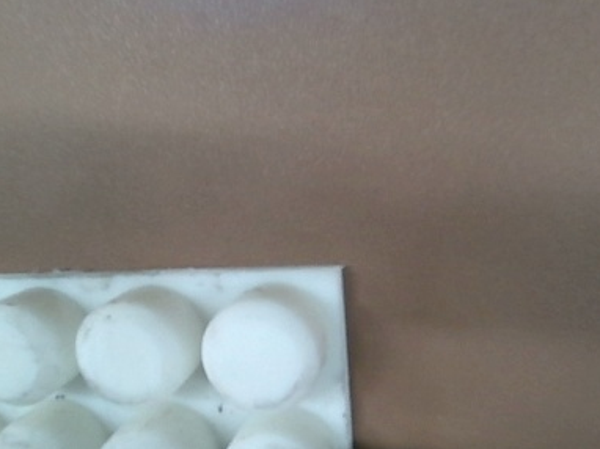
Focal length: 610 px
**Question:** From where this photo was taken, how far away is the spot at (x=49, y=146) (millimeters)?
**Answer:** 157 mm

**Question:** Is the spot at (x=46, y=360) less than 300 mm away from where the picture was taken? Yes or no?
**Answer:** Yes

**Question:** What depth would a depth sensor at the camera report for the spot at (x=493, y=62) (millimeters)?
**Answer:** 132 mm

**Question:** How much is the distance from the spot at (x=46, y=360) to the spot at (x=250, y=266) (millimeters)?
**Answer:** 55 mm

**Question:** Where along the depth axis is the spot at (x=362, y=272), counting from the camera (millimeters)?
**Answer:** 145 mm

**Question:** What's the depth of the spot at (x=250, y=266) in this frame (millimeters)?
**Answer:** 151 mm

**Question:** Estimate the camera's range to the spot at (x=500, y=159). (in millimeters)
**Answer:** 135 mm

